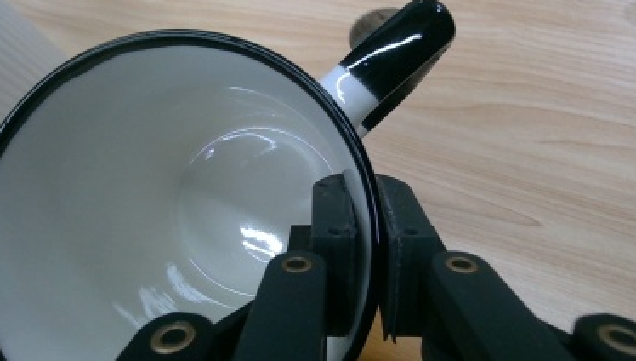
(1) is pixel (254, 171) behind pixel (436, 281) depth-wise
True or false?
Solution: true
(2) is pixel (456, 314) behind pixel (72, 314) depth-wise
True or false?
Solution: false
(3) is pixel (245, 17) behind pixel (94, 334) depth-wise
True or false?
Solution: true
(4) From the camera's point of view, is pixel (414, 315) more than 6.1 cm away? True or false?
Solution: true
